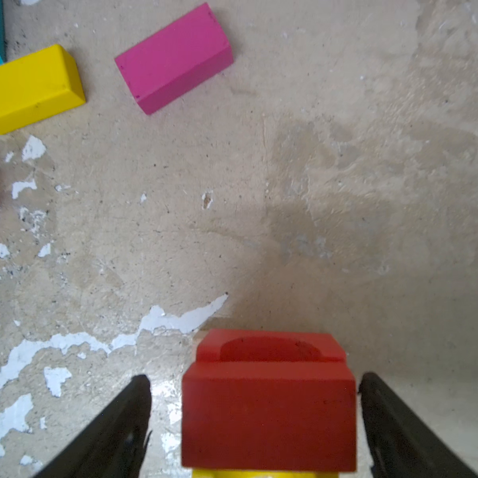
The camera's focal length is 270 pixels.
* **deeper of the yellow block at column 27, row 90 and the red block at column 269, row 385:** the yellow block
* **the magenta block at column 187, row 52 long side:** 6cm
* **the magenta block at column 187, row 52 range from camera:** 15cm
